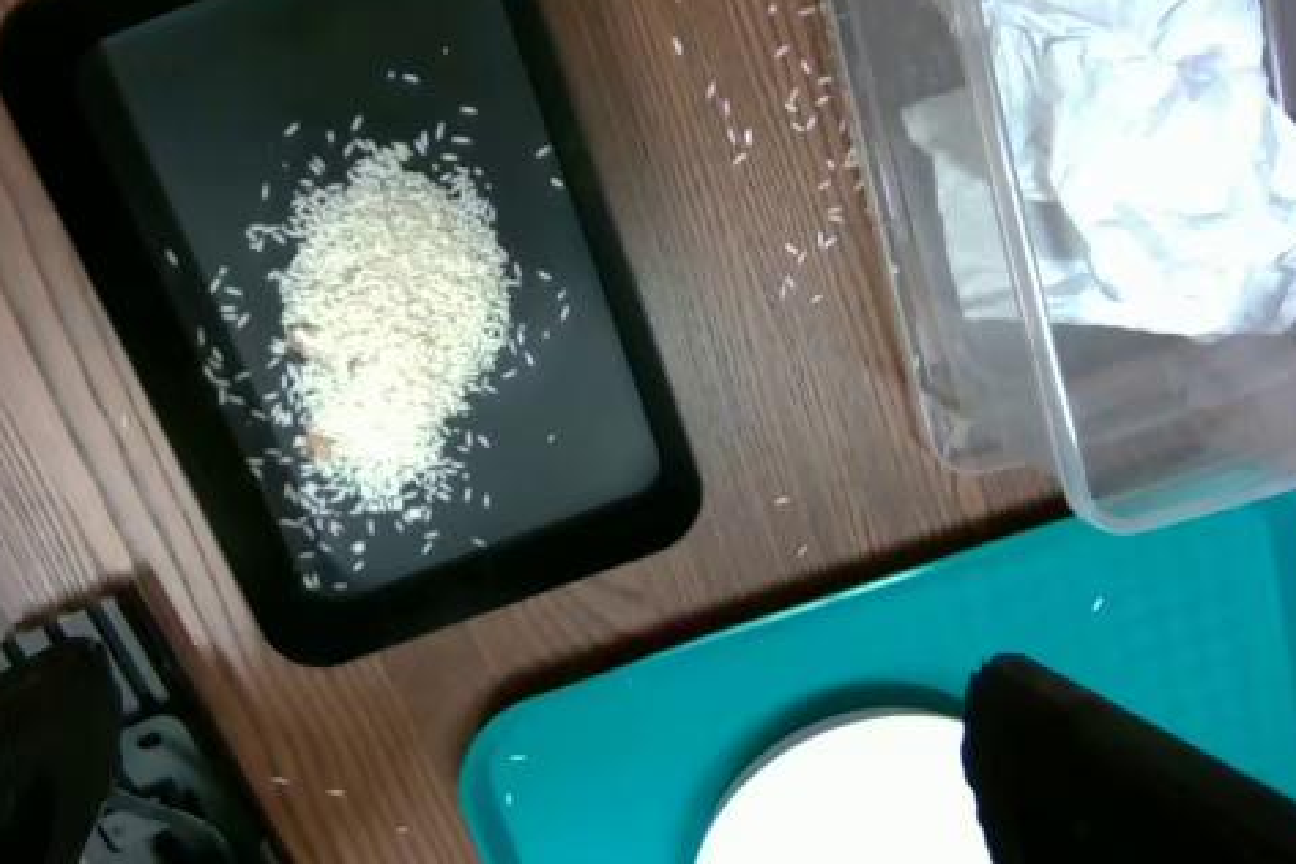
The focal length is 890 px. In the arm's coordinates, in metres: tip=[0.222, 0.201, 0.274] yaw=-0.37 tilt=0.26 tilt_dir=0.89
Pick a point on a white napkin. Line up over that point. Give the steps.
White napkin: at (1174, 176)
Spot straight below the gripper: (492, 314)
Error right in the image: about 0.253 m
Error up in the image: about 0.058 m
Image right, in the arm's axes = (cos(yaw), sin(yaw)) = (cos(-0.37), sin(-0.37)) = (0.932, -0.362)
Image up, in the arm's axes = (-sin(yaw), cos(yaw)) = (0.362, 0.932)
Move = error right * image right + error up * image up = 0.253 * (0.932, -0.362) + 0.058 * (0.362, 0.932) = (0.257, -0.038) m
Target = tip + move = (0.222, 0.201) + (0.257, -0.038) = (0.479, 0.163) m
Distance to move = sqrt(0.257^2 + (-0.038)^2) = 0.260 m
Already lined up (within 0.02 m)? 0.260 >= 0.02, so no
